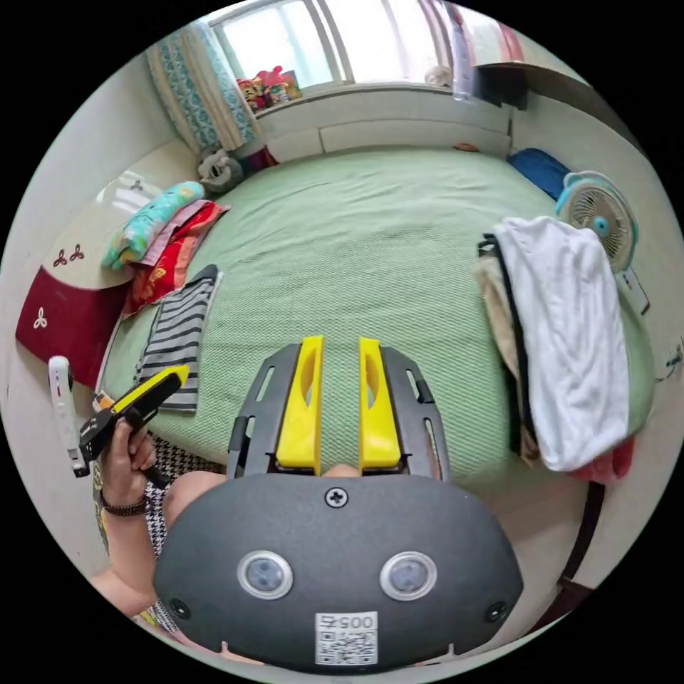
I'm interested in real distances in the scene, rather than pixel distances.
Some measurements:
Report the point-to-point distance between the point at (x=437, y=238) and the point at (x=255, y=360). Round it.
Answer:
Roughly 19 inches.
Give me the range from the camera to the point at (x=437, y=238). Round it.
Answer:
Roughly 16 inches.
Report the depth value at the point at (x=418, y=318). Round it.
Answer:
Roughly 13 inches.
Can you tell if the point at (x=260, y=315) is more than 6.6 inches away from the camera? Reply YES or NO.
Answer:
YES.
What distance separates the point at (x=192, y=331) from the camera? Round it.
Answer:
Roughly 16 inches.
